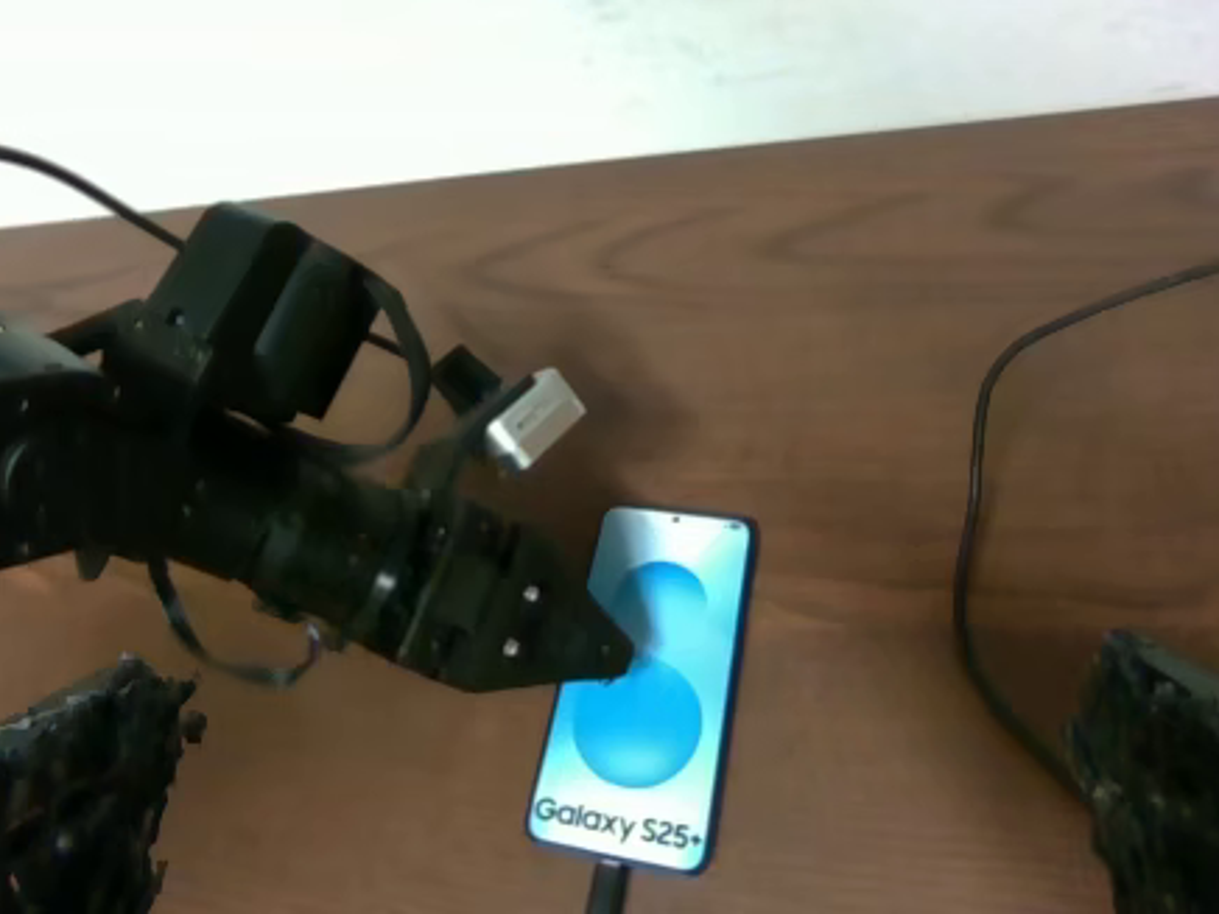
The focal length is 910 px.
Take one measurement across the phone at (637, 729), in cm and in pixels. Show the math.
Real span ~ 15.7 cm
Endpoints: (615, 857), (675, 513)
Apparent span = sqrt((675 - 615)**2 + (857 - 513)**2) = 349 px
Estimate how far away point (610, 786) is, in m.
0.375
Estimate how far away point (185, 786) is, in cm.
43.1
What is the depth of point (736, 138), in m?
0.624
